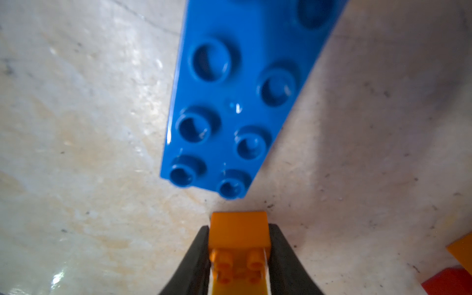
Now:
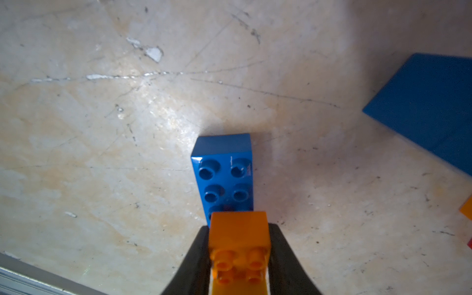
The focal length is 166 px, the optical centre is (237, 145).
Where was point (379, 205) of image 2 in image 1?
[388, 218]
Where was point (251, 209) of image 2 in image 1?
moved
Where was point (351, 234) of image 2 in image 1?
[337, 246]
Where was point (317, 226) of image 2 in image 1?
[309, 223]
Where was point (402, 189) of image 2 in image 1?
[423, 206]
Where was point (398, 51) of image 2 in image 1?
out of view
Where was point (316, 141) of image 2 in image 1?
[396, 80]
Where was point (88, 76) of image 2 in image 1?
out of view
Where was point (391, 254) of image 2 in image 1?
[355, 279]
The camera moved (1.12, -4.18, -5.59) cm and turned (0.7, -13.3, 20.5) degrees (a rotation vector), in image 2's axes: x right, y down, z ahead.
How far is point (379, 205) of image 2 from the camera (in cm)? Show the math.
Same point in image 1: (388, 218)
Lens distortion: small
Without the rotation = (388, 218) rotated by (-0.7, 13.3, -20.5) degrees = (505, 160)
Disparity in x = 505 - 379 = 126 px
Pixels from centre = 505 - 237 = 268 px
Depth = (focal length × move right - pixels from centre × move ahead) / disparity = (166 × 1.12 - 268 × (-5.59)) / 126 = (185.92 - (-1498.12)) / 126 = 1684.04 / 126 = 13.4 cm
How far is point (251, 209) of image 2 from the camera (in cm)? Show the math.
Same point in image 1: it moved, so can't triangulate
Depth ≈ 10.2 cm
